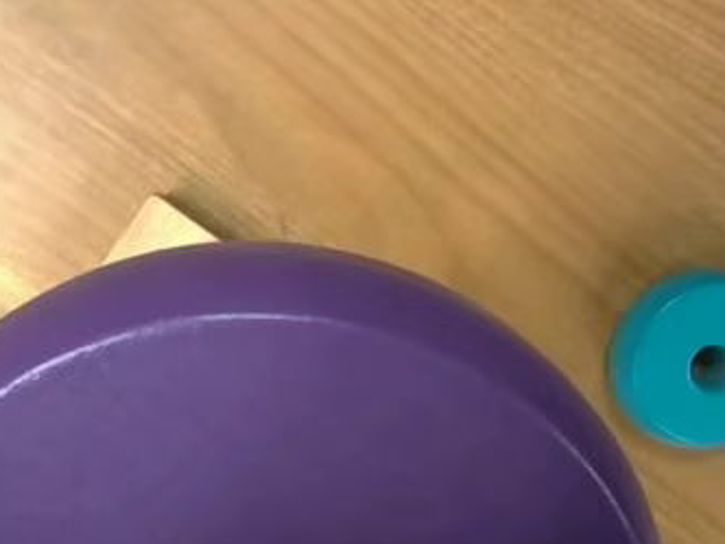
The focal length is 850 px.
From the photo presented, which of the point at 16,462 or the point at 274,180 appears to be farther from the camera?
the point at 274,180

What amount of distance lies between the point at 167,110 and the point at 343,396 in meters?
0.25

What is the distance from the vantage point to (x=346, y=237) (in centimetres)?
30.6

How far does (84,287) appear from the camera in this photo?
0.233ft

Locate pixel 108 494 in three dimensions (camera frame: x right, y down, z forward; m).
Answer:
(-0.020, 0.017, 0.063)

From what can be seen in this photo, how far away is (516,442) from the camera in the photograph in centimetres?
6.8

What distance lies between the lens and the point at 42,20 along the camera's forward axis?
0.936 feet

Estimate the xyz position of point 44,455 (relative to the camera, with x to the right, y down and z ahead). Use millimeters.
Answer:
(-25, 14, 63)

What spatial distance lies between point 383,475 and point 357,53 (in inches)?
9.88

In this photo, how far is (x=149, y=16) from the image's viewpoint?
0.29m

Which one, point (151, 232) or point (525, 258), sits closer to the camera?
point (151, 232)

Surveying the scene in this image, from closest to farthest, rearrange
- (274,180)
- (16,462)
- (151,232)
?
(16,462) < (151,232) < (274,180)

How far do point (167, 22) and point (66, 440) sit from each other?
25.2 cm

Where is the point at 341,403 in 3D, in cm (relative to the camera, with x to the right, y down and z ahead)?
(-0.2, 1.0, 6.5)

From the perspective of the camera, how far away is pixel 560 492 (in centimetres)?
6.9

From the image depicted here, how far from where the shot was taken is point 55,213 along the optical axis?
11.50 inches

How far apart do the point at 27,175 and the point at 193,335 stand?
252 millimetres

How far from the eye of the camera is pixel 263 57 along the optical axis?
29.6cm

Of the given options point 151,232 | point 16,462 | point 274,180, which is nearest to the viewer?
point 16,462

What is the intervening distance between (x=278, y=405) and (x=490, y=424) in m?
0.02

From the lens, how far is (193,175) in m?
0.30

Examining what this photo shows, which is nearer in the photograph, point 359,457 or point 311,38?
point 359,457

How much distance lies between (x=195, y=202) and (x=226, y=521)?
0.24 metres
